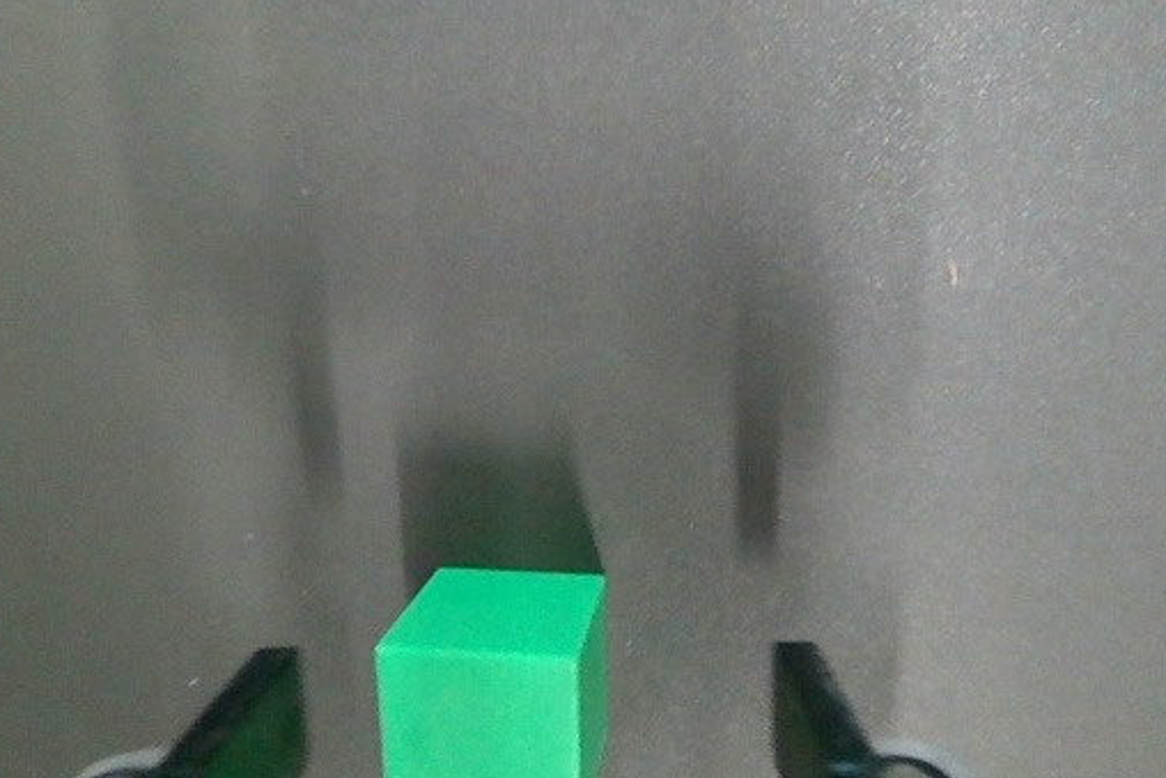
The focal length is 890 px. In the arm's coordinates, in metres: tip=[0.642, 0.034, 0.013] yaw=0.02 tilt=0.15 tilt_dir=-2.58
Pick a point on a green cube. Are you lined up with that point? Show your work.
Green cube: pixel (490, 668)
Where the gripper would land: (541, 711)
Gap right in the image ≈ -0.006 m
Gap up in the image ≈ 0.017 m
Image right, in the arm's axes = (cos(yaw), sin(yaw)) = (cos(0.02), sin(0.02)) = (1.000, 0.020)
Image up, in the arm's axes = (-sin(yaw), cos(yaw)) = (-0.020, 1.000)
Move = gap right × image right + gap up × image up = -0.006 × (1.000, 0.020) + 0.017 × (-0.020, 1.000) = (-0.006, 0.017) m
Goal = tip + move = (0.642, 0.034) + (-0.006, 0.017) = (0.636, 0.051) m
Distance to move = √((-0.006)² + 0.017²) = 0.018 m
Lined up (within 0.02 m)? 0.018 < 0.02, so yes
